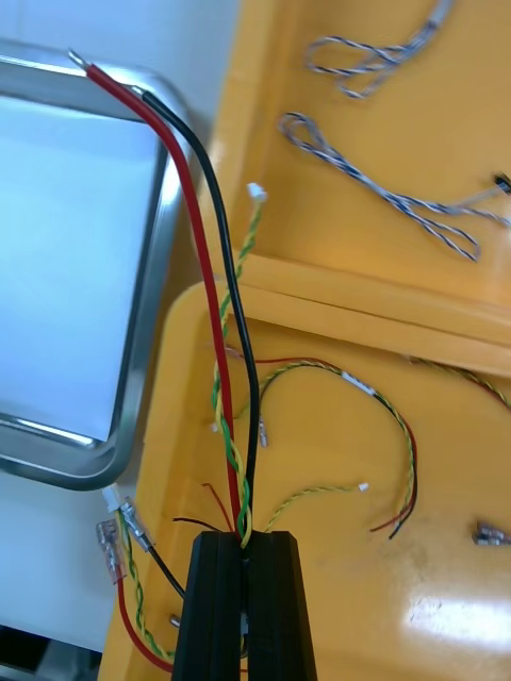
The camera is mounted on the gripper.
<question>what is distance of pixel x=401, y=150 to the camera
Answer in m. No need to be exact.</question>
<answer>0.25 m</answer>
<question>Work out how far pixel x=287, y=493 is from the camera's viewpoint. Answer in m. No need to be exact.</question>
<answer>0.29 m</answer>
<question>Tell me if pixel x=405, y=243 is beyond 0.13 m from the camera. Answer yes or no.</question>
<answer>Yes</answer>
